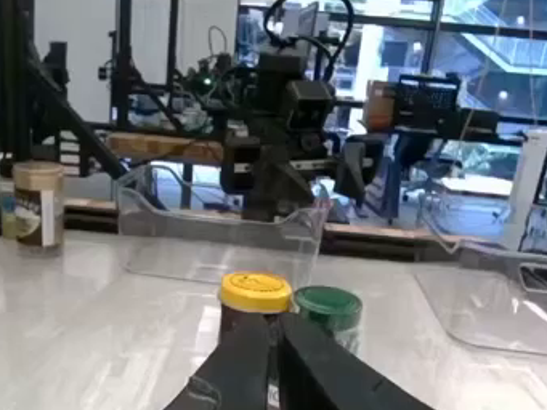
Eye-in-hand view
How far must the fingertips go to be at the yellow lid at pixel (x=254, y=292)?
A) 42 centimetres
B) 78 centimetres
C) 22 centimetres
D) 12 centimetres
C
Looking down the gripper's axis, how far ahead of the tips is the green-lidded jar at pixel (x=328, y=305)?
A) 40 centimetres
B) 20 centimetres
C) 79 centimetres
B
What side-to-side motion aligns the claw with the green-lidded jar at pixel (x=328, y=305)?
A) 5 centimetres to the right
B) 5 centimetres to the left
A
